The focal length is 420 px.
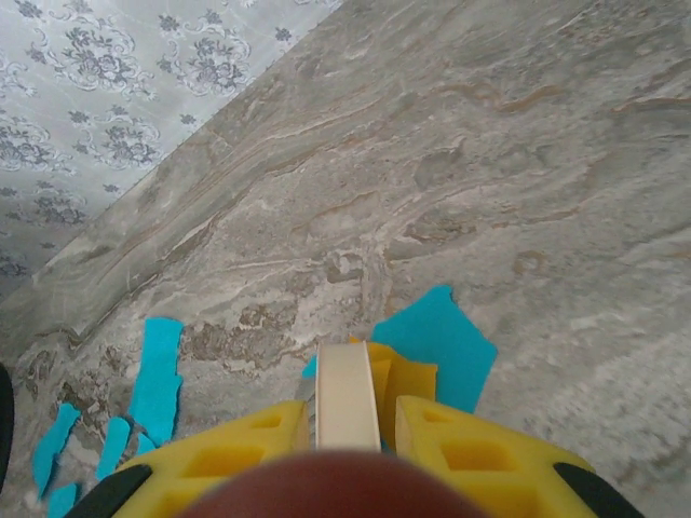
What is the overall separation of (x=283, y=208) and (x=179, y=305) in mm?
116

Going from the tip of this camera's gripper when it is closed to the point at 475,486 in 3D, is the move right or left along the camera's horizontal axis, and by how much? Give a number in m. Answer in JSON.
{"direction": "right", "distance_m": 0.017}

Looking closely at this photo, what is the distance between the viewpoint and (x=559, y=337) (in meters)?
0.183

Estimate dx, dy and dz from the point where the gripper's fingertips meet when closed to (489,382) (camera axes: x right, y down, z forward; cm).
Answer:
(6.5, 2.1, 10.0)

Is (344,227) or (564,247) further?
(344,227)

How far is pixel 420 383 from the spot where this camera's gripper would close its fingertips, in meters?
0.117

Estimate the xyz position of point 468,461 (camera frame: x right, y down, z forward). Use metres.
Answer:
(0.021, 0.035, 0.073)

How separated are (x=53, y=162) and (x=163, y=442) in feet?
0.902

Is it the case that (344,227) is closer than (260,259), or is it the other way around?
(344,227)

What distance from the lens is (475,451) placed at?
7.2 centimetres

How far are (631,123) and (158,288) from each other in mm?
343

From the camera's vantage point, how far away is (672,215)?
0.574ft

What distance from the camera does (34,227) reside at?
0.437 m

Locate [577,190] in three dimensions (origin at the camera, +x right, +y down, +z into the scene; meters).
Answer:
(0.109, -0.033, 0.198)

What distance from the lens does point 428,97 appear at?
0.262 metres

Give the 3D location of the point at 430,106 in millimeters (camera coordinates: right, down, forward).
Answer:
(51, -95, 260)

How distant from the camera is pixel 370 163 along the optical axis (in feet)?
0.888

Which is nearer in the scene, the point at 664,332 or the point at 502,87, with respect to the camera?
the point at 664,332

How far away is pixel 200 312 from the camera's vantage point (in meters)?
0.315

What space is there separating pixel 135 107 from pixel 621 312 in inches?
15.10

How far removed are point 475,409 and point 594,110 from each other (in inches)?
6.14

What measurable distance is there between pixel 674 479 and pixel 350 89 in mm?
278

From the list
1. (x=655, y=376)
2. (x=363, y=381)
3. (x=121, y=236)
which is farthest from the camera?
(x=121, y=236)

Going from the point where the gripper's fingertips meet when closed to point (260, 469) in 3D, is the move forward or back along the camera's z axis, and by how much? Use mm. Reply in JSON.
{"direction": "back", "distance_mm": 30}

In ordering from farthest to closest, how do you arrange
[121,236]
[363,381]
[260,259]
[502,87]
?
[121,236] → [260,259] → [502,87] → [363,381]

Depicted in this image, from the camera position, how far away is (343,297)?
250mm

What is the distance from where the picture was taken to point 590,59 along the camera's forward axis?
214 millimetres
